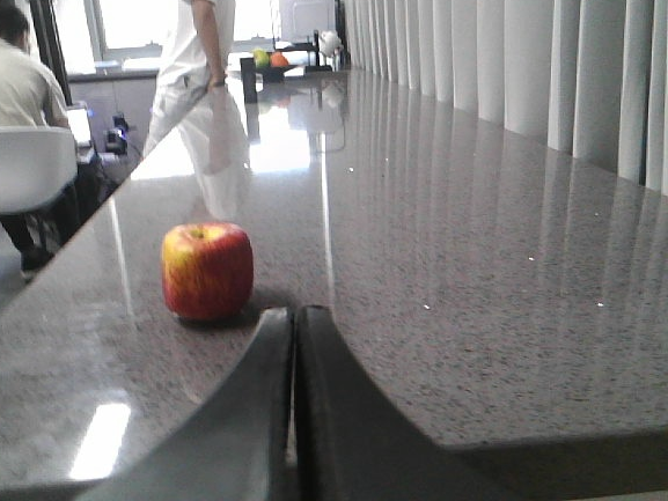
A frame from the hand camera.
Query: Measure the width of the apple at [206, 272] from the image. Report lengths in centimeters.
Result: ~6.5 cm
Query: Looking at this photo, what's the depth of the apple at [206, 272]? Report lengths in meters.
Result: ~0.402 m
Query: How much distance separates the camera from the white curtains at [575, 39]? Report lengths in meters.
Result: ~0.831 m
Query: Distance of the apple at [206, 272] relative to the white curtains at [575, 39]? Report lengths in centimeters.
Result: ~69.7 cm
